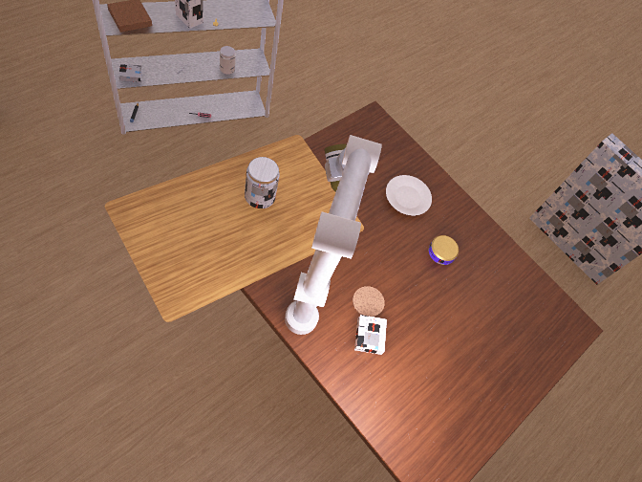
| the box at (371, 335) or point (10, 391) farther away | point (10, 391) |
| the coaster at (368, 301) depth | 1.5 m |
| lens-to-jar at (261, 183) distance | 1.5 m |
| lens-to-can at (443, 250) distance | 1.6 m |
